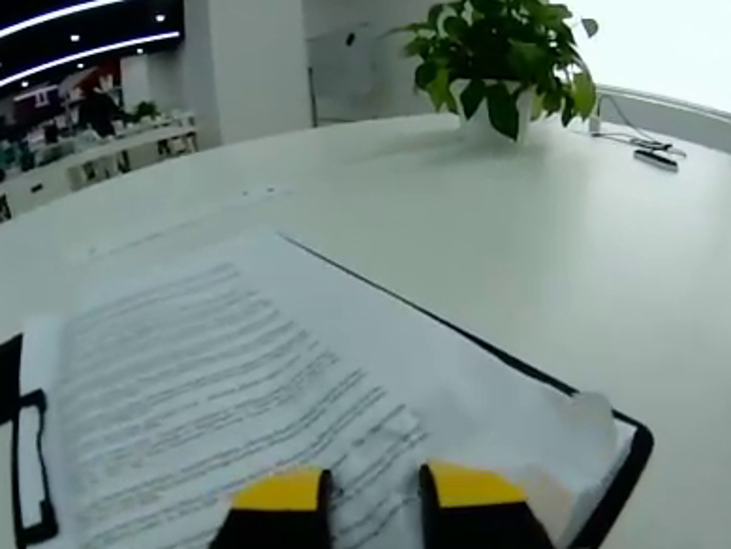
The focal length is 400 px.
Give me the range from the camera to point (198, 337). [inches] Approx. 7.7 inches
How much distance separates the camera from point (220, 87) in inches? Approx. 92.2 inches
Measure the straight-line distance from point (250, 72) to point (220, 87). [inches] Approx. 9.8 inches
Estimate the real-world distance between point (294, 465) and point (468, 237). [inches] Approx. 9.3 inches
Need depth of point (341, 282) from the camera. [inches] Approx. 9.4 inches
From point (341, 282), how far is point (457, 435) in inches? Approx. 5.1 inches
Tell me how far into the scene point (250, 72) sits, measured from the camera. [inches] Approx. 96.0 inches
